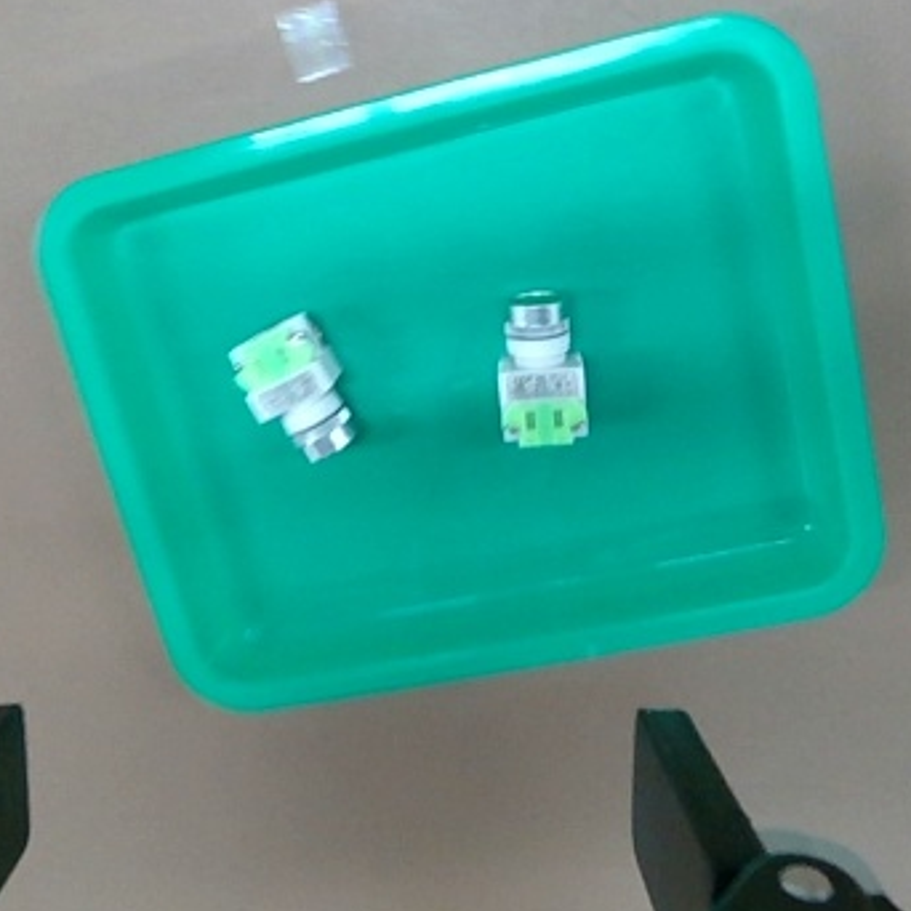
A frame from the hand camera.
The z-distance from the camera to the green tray is 43.6 cm.
Edge to edge, the green tray spans 32.2 cm.
